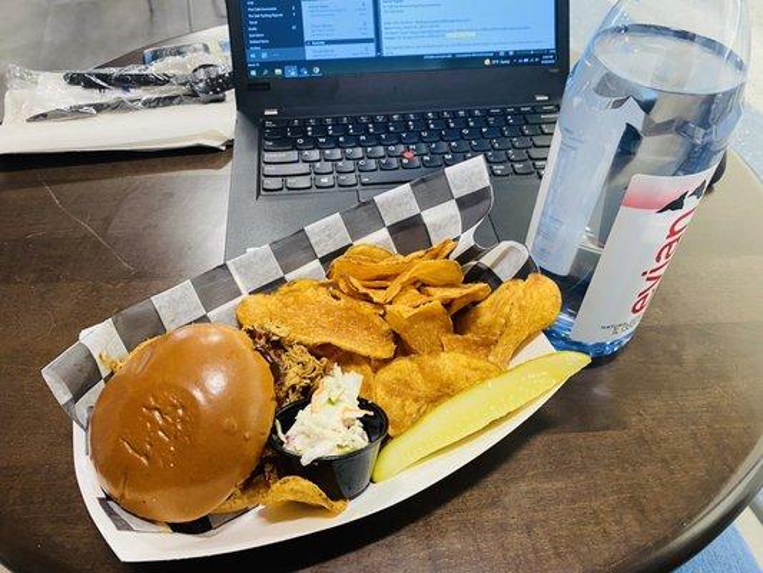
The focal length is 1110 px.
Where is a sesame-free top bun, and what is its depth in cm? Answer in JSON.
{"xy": [182, 423], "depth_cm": 58.4}
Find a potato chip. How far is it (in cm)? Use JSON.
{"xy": [318, 320], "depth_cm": 66.1}
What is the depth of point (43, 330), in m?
0.718
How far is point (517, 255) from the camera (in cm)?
69.1
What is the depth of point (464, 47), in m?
0.896
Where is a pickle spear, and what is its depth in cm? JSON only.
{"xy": [475, 410], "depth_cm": 61.6}
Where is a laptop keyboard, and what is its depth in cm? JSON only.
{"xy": [401, 145], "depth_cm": 86.8}
